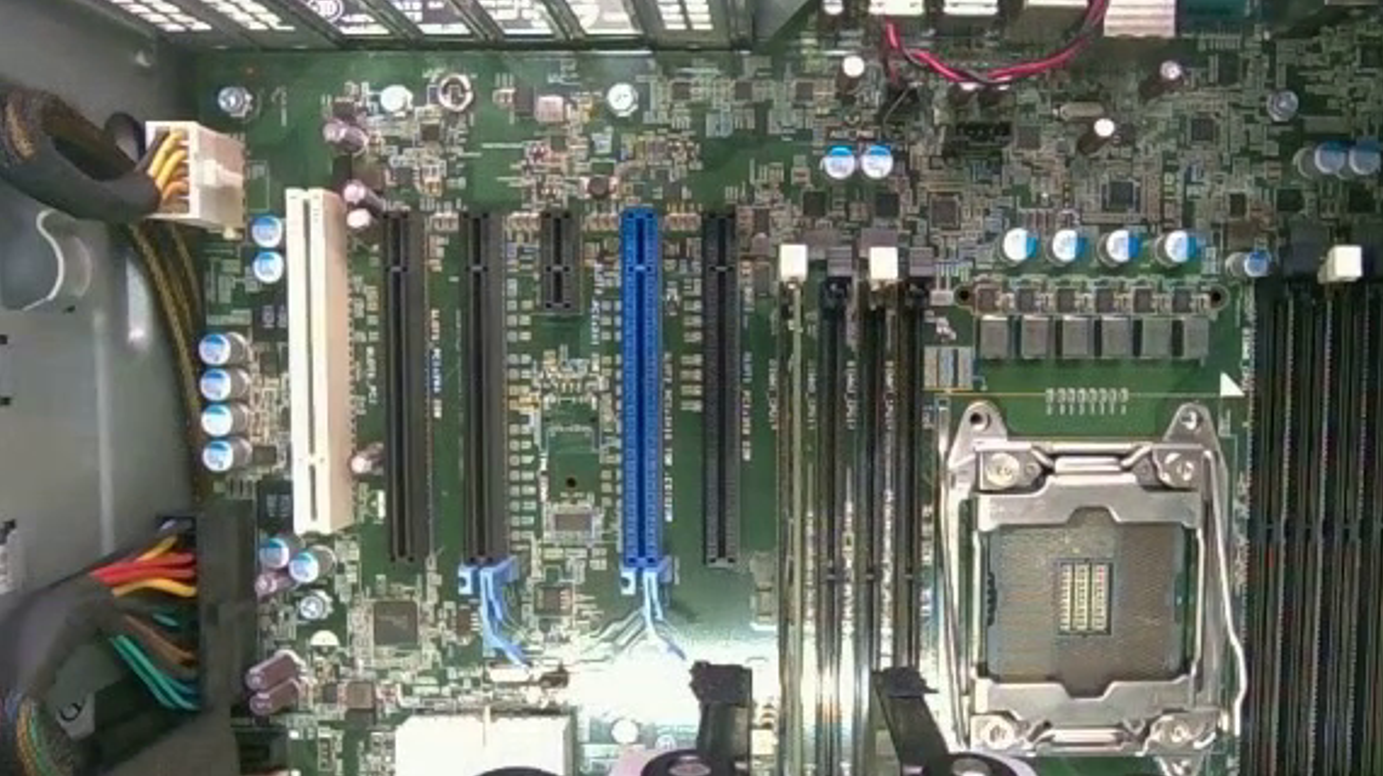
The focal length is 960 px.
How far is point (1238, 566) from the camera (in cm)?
25.5
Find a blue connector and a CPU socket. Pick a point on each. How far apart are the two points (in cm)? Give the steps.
Blue connector: pixel (646, 568), depth ≈ 24.4 cm
CPU socket: pixel (1095, 646), depth ≈ 25.4 cm
Gap in the image plane ≈ 12.0 cm
Depth gap = 25.4 - 24.4 = 1.0 cm
Distance = √(gap in the image plane² + depth gap²) = √(12.0² + 1.0²) = 12.0 cm
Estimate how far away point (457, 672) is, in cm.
25.7
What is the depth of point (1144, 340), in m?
0.25
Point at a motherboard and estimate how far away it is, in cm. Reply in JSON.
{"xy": [799, 362], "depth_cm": 23.6}
